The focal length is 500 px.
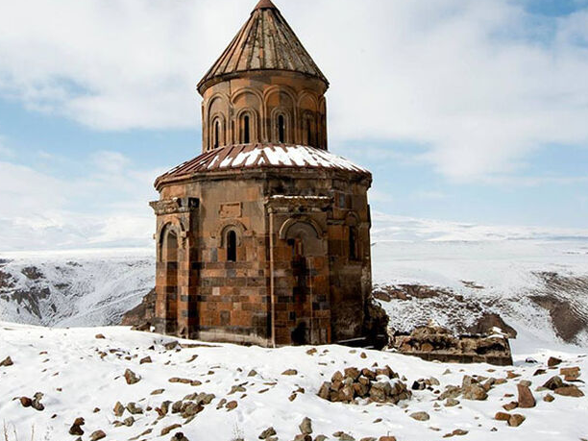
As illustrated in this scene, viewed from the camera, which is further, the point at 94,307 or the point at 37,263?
the point at 37,263

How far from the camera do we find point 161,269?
42.9 ft

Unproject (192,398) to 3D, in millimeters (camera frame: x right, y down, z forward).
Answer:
(-1501, 2633, 7253)

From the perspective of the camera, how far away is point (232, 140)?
45.7ft

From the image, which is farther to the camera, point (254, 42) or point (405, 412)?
point (254, 42)

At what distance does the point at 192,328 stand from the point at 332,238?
4087 mm

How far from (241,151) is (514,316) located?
2498 cm

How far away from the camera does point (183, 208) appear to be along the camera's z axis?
12.4 m

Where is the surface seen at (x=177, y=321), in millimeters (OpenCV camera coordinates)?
(-2980, 2572, 12557)

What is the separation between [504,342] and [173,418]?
7.47 m

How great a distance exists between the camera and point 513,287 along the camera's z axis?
37.1 m

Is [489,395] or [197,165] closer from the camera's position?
[489,395]

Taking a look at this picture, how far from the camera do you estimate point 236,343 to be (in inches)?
459

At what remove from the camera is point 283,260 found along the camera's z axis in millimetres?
11688

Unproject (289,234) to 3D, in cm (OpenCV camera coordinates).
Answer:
(-11, 34, 1184)

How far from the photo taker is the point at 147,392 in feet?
25.4

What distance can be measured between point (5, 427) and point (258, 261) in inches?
252

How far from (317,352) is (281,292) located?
223 cm

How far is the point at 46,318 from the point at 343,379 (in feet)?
134

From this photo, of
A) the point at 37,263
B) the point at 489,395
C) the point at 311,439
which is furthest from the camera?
the point at 37,263

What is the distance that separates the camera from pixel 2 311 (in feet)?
130

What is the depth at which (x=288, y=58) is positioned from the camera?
14254 millimetres

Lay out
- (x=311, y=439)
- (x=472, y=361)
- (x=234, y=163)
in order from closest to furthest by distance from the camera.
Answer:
(x=311, y=439) < (x=472, y=361) < (x=234, y=163)
